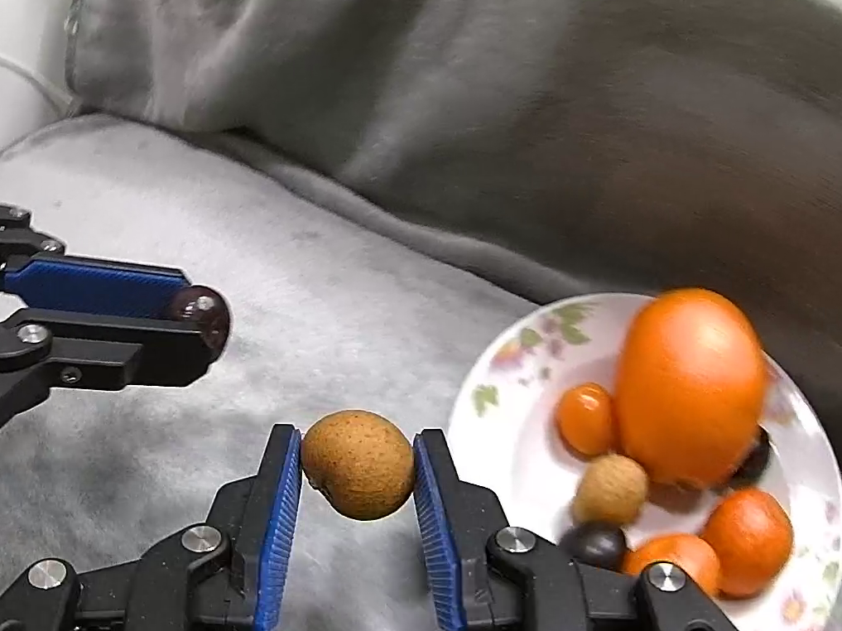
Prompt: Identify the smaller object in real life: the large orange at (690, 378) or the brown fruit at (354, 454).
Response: brown fruit

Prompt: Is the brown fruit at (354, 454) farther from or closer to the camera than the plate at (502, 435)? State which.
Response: closer

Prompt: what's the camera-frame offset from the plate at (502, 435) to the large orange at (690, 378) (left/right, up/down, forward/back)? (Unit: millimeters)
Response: 60 right; 22 up; 31 back

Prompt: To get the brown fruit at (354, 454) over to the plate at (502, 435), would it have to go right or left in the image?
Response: right

